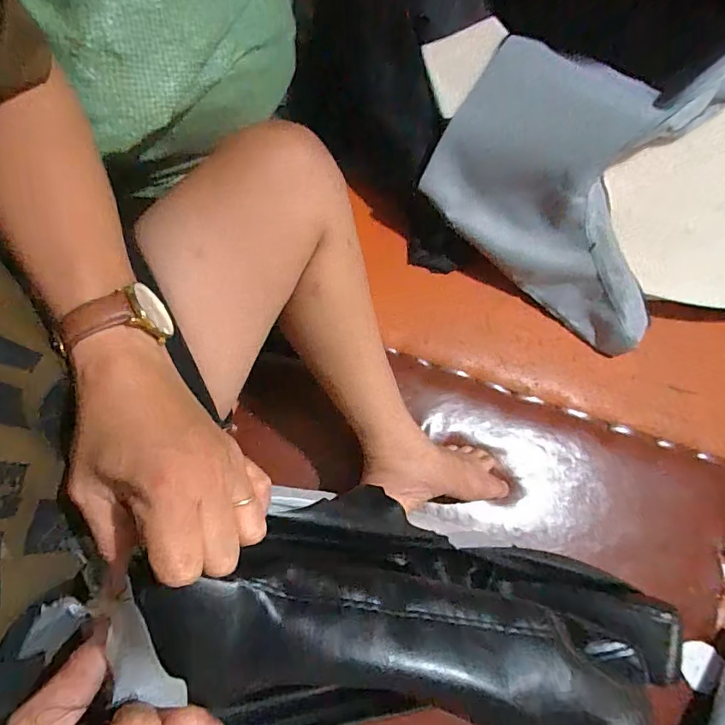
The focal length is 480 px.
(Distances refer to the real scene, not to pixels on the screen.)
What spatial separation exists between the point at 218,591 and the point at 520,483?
57.3 cm

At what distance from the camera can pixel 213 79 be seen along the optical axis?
0.437m

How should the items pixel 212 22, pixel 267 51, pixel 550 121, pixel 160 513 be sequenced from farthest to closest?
pixel 550 121, pixel 267 51, pixel 212 22, pixel 160 513

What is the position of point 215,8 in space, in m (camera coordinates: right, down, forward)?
(-0.133, -0.320, 0.402)

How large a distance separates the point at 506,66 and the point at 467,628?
71.8 cm

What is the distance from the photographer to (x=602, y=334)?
0.792 metres

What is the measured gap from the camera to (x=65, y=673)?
240 mm

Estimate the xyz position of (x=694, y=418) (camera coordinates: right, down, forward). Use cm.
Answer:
(50.0, 8.1, 80.5)

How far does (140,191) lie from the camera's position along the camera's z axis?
0.541 meters

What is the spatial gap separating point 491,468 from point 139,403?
567mm

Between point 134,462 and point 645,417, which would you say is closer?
point 134,462

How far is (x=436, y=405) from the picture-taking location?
760 mm

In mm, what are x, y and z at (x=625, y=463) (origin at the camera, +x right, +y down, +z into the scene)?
(382, 144, 772)

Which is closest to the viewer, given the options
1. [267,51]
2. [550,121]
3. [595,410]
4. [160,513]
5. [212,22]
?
[160,513]

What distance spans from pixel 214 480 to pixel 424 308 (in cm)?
59.8

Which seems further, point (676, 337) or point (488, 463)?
point (676, 337)

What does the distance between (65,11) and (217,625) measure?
0.425 meters

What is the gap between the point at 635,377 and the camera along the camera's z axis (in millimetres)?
805

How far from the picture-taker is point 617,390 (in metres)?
0.797

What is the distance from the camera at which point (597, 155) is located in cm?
65.6

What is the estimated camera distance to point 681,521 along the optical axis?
29.88 inches

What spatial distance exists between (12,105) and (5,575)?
0.255 metres

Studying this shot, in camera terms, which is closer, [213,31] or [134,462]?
[134,462]
